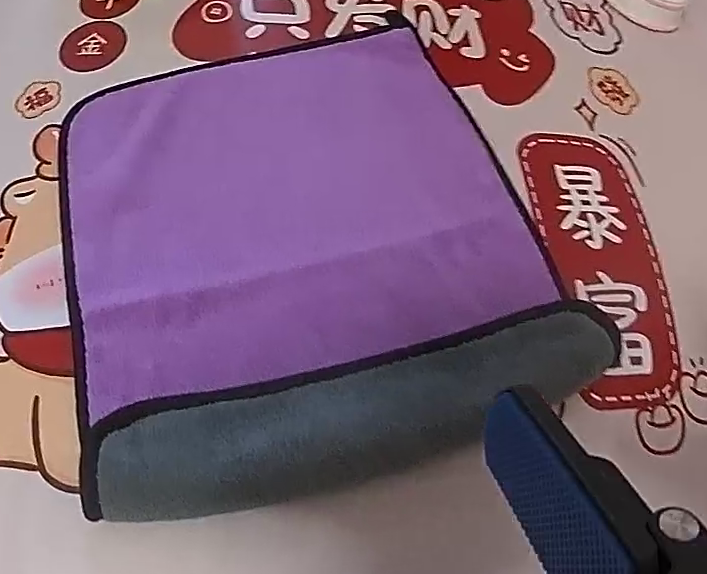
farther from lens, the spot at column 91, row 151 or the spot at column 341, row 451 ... The spot at column 91, row 151.
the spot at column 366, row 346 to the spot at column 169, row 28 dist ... 31.0 centimetres.
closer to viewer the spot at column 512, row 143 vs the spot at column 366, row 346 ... The spot at column 366, row 346.
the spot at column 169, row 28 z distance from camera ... 45.4 centimetres.
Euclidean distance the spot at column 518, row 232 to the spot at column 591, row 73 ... 20.8 centimetres.
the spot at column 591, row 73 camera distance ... 49.5 centimetres.
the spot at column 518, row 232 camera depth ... 39.4 centimetres.
